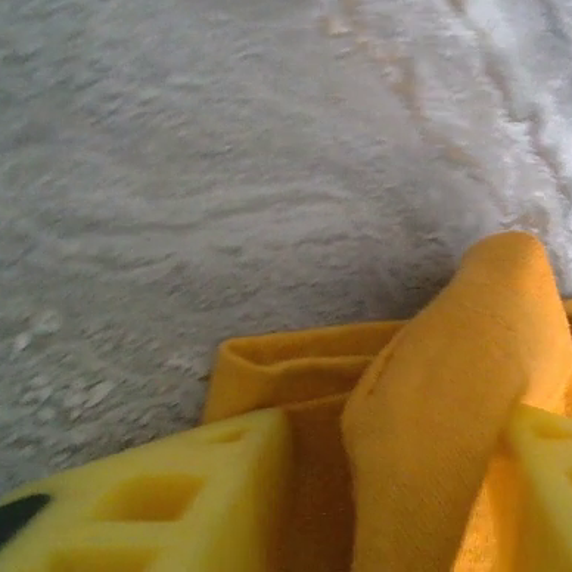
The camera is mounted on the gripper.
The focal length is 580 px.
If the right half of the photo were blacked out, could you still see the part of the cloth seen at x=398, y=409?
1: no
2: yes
1: no
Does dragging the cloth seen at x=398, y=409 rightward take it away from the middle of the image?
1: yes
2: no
1: yes
